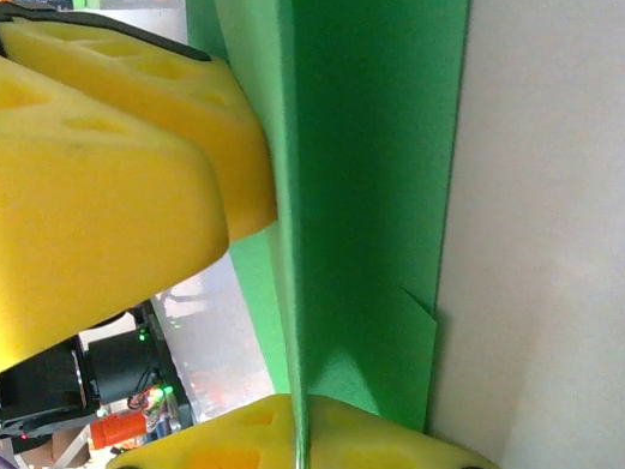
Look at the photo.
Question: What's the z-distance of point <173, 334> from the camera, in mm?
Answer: 370 mm

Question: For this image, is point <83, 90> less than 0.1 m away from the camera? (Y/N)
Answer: Y

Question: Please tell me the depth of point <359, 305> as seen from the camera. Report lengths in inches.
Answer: 3.2 in

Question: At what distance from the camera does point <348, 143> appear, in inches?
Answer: 2.8 in

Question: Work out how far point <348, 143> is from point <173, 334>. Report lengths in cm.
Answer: 33.4 cm

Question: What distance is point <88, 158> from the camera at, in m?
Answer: 0.049 m

